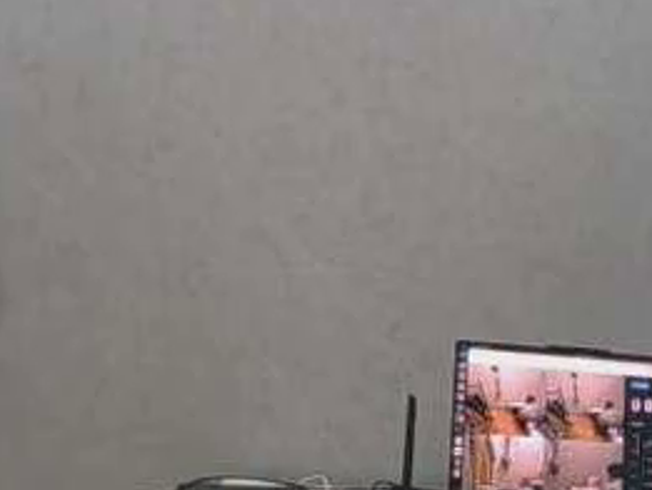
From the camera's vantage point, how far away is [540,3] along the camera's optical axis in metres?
1.477

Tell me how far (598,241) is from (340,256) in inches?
15.38

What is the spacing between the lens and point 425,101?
148.3 cm

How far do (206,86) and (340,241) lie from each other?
11.98 inches

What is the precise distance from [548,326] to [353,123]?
42.5cm

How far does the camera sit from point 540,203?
1.479m

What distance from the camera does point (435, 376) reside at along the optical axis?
4.857ft

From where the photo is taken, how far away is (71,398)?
1500 mm

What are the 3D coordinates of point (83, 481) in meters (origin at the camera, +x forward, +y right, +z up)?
(1.500, -0.375, -0.367)

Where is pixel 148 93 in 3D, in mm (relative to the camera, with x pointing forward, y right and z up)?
(1494, -262, 222)

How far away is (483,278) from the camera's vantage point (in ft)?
4.862

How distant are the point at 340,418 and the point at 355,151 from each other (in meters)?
0.406

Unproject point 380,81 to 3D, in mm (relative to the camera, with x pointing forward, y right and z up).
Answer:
(1485, 83, 241)

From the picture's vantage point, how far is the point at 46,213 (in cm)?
150.0

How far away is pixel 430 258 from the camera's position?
4.870ft

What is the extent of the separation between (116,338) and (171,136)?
31.7 cm

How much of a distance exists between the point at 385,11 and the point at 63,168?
534mm

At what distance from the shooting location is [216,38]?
1.491m
